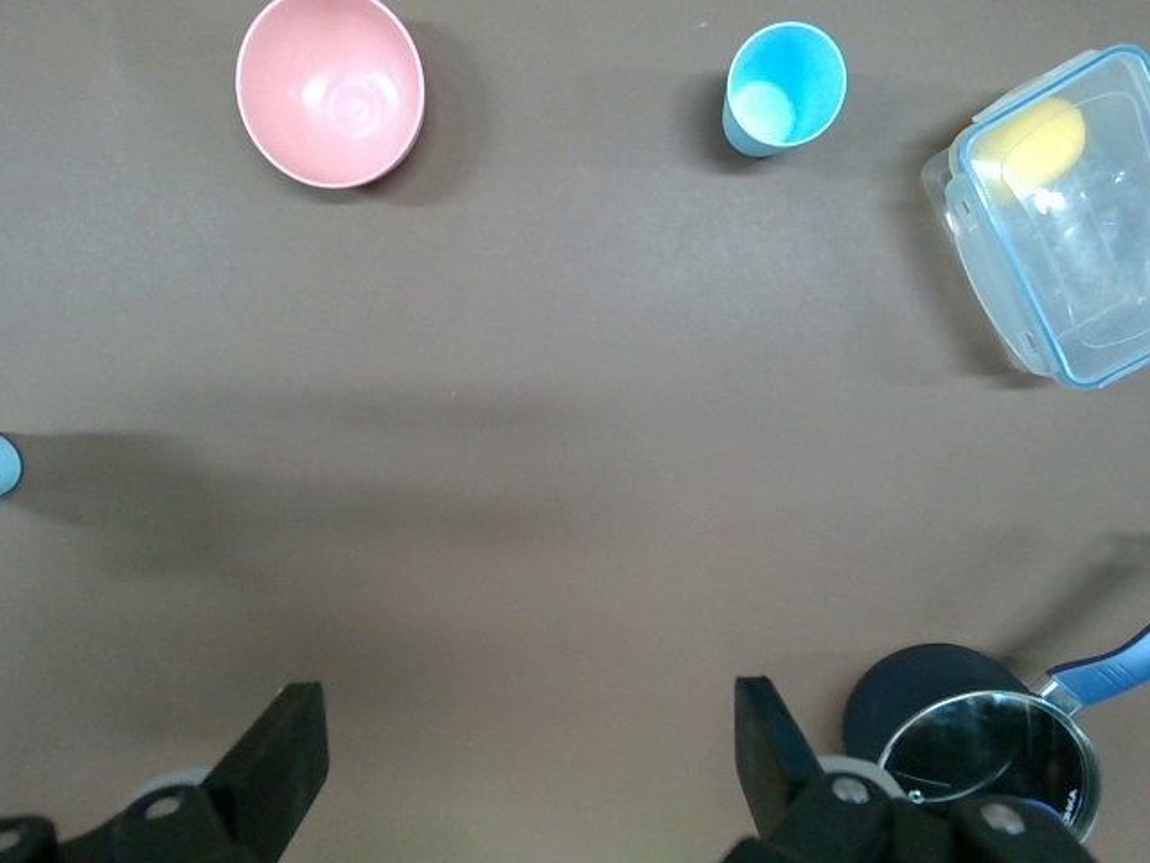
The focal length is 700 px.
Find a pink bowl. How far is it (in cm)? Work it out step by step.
Position in the image: (329, 71)
Edges: (238, 94), (424, 94)
Apparent size = 424 − 238 = 186 px
Physical size ≈ 13.2 cm
Depth = focal length × physical size ÷ apparent size = 700 × 13.2 ÷ 186 = 49.7 cm
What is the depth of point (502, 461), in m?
0.58
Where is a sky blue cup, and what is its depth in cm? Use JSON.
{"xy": [787, 71], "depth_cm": 49.2}
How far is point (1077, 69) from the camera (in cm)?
45.3
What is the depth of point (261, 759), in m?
0.12
